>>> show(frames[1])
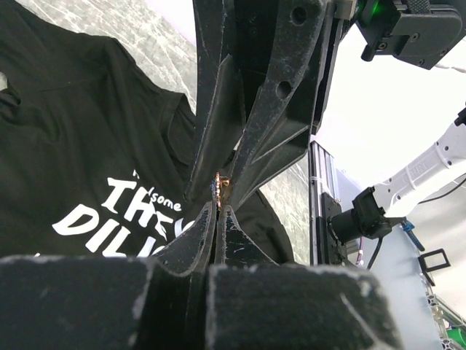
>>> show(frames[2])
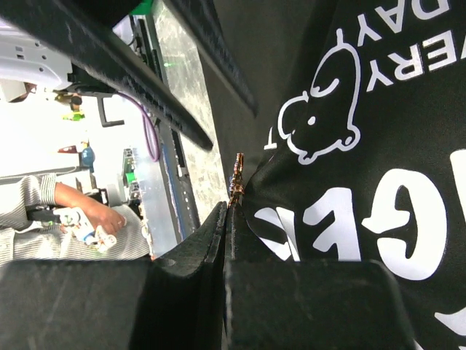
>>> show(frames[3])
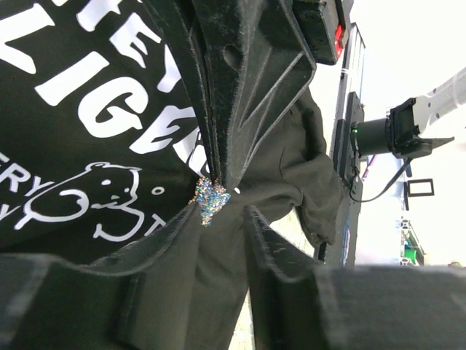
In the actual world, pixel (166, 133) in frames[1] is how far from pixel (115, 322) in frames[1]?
Estimated: 40.9 cm.

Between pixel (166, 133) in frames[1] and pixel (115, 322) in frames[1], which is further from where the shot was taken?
Pixel (166, 133) in frames[1] lies farther out.

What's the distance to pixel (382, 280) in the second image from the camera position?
Roughly 3.2 cm.

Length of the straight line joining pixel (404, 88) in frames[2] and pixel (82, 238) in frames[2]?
104.8 cm or so.

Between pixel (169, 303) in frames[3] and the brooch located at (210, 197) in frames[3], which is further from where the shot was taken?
The brooch located at (210, 197) in frames[3], it's more distant.

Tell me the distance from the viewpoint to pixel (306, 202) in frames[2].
15.4 cm, roughly.

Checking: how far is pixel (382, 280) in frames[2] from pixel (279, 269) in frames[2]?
About 1.2 cm.

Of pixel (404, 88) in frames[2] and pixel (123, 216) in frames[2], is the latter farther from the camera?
yes

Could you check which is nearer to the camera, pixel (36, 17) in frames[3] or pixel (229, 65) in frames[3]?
Pixel (229, 65) in frames[3] is closer to the camera.

